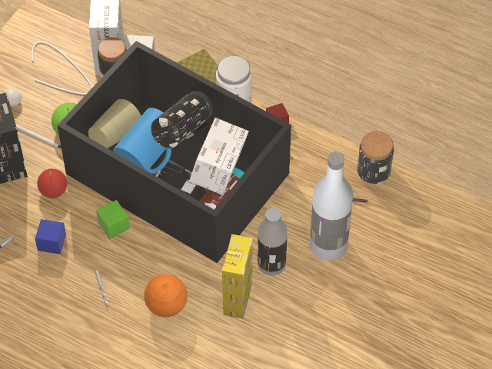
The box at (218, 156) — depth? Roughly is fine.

287 cm

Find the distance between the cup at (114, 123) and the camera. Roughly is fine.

296 cm

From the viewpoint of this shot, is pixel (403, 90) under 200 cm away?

no

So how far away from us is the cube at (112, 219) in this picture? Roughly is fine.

292 cm

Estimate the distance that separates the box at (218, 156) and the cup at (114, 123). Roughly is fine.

24 cm

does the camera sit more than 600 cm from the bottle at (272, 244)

no

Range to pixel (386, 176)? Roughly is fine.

301 cm

